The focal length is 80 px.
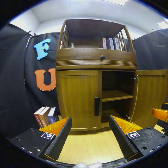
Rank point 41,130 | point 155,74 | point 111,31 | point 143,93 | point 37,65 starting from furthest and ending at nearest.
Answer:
1. point 37,65
2. point 111,31
3. point 143,93
4. point 155,74
5. point 41,130

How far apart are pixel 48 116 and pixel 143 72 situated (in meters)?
0.690

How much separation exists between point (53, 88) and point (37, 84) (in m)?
0.226

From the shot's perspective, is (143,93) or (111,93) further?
(111,93)

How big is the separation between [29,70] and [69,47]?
23.64 inches

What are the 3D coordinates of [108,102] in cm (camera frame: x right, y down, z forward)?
(27.9, 25.1, 80.6)

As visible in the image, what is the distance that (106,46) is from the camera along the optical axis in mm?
639

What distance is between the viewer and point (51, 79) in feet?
2.690

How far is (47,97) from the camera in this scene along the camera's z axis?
829 millimetres

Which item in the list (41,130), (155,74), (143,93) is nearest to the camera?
(41,130)

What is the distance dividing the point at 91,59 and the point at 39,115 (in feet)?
1.721

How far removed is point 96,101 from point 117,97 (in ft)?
0.512

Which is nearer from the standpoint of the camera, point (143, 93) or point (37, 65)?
point (143, 93)

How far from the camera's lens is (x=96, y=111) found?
44.4 cm

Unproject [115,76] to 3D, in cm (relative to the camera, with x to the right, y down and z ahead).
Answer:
(34.1, -9.9, 76.1)

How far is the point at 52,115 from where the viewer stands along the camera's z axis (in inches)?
16.53

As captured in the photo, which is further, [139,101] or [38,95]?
[38,95]

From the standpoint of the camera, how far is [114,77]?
0.764 meters

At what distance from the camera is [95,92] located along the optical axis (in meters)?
0.435

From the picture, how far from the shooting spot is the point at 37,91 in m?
0.803

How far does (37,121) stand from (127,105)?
2.404ft

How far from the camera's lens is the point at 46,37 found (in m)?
0.744

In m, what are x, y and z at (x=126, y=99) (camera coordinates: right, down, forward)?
(0.365, 0.158, 0.559)
